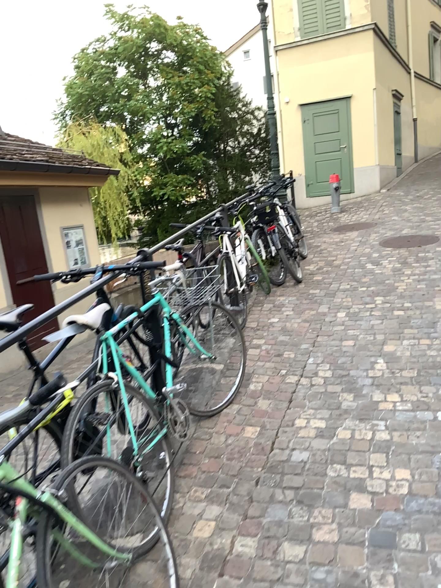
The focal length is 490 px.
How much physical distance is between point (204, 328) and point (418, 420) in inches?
52.7

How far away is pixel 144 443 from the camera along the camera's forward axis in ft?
6.91

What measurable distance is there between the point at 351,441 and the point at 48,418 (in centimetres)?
149

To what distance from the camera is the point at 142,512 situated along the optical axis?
2080 mm

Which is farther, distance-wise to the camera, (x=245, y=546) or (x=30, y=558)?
(x=245, y=546)

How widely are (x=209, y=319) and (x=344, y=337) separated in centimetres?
129

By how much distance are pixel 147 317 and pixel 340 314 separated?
2.22 m

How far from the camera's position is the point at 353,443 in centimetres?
246

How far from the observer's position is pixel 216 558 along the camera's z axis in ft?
6.17

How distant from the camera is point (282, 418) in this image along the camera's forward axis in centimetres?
279

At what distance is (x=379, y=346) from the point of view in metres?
3.55

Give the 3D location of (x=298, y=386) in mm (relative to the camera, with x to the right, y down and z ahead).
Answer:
(494, 599, 3135)

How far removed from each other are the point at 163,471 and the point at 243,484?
0.39m

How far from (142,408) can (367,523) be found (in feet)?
3.40

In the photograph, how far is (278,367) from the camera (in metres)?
3.43

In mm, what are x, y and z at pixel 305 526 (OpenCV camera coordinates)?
(338, 939, 1969)

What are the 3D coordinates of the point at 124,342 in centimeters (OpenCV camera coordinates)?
(-46, 24, 231)

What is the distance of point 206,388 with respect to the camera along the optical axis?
3.17 metres

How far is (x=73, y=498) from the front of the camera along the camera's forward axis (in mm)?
1706
